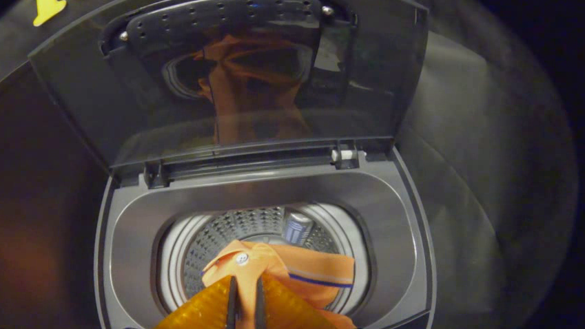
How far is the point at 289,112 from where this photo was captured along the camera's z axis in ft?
0.697

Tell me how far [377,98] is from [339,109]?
45mm

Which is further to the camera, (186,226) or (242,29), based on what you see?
(186,226)

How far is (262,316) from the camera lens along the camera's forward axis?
82 mm

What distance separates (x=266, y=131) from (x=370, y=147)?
12.9 cm

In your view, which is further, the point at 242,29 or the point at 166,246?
the point at 166,246

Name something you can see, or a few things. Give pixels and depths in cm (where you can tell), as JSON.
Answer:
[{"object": "perforated steel drum", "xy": [219, 235]}, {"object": "top-loading washing machine", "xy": [129, 249], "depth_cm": 20.2}, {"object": "smoked translucent lid", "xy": [233, 77], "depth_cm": 16.9}]

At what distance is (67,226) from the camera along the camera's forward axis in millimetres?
143

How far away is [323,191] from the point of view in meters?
0.275

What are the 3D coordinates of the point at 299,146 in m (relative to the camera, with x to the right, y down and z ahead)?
(0.008, -0.022, 0.247)

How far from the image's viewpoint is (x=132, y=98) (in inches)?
6.03

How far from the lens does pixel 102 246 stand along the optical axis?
168mm

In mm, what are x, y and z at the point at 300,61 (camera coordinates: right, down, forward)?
(11, -98, 170)

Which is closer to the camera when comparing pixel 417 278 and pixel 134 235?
pixel 417 278

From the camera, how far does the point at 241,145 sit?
0.758 ft

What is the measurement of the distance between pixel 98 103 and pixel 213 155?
0.456 feet

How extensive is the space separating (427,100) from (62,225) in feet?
2.706

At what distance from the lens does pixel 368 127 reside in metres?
0.244
